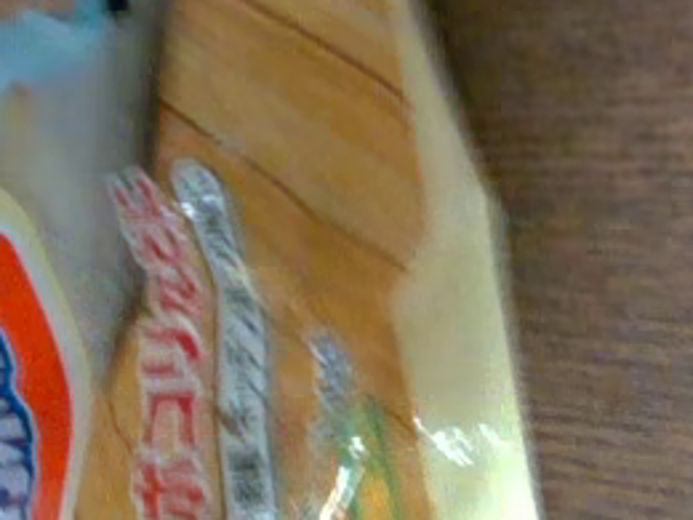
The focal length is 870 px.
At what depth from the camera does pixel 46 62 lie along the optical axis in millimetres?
89

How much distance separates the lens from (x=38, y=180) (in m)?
0.09

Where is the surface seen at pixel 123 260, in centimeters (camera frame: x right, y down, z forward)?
(-2.5, 0.0, 9.6)

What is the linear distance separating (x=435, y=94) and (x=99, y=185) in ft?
0.12

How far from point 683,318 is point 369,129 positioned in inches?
1.47

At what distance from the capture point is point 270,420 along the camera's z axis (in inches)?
3.84

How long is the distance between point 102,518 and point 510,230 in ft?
0.19

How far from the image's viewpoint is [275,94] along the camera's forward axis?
0.301 feet

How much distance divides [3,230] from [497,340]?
5.7 centimetres

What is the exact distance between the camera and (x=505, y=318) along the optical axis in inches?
3.98

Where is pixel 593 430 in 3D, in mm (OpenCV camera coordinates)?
(27, 19, 104)

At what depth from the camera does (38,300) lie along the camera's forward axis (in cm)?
9.7

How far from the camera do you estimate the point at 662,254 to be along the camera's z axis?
3.79 inches

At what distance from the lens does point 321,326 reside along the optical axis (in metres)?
0.10

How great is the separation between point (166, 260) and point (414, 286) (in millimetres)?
27

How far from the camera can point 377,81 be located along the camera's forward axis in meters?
0.09

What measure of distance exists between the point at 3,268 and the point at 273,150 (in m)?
0.03

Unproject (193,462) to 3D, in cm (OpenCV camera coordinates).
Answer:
(-1.8, 2.4, 9.8)
